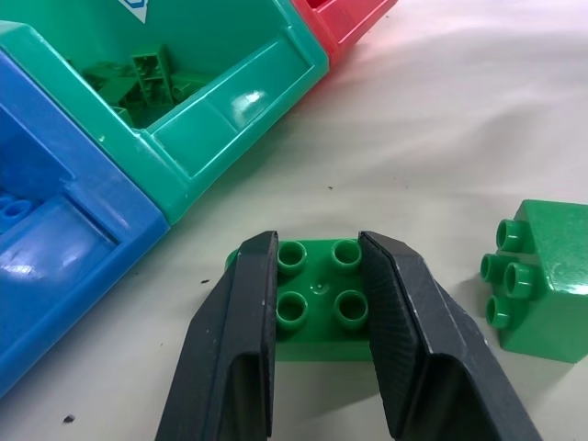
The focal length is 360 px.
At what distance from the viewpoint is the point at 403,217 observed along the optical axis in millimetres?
139

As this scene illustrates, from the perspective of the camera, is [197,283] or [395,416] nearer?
[395,416]

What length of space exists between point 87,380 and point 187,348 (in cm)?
6.6

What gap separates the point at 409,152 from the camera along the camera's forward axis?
0.550ft

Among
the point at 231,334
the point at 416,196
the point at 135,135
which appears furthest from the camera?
the point at 416,196

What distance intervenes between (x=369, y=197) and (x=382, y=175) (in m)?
0.016

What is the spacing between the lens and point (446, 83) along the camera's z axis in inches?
8.20

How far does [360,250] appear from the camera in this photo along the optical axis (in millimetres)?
97

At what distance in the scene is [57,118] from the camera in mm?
101

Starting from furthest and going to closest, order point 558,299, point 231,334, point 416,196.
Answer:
point 416,196, point 558,299, point 231,334

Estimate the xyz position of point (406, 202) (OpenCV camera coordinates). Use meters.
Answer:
(0.045, -0.007, 0.145)

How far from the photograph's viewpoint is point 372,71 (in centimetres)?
22.7

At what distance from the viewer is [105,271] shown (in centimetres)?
9.8

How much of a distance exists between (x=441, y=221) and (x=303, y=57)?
0.089m

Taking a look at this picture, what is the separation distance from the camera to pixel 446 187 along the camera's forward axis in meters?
0.149

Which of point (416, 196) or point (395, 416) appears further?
point (416, 196)

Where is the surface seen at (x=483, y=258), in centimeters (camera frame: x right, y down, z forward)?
(5.9, 1.2, 11.1)

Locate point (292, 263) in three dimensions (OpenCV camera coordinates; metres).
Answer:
(0.000, 0.012, 0.101)

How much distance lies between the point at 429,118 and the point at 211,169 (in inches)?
4.77

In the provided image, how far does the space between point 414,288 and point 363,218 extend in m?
0.075

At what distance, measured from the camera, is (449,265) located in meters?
0.122

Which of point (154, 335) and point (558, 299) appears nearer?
point (558, 299)

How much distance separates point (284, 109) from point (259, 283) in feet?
0.322
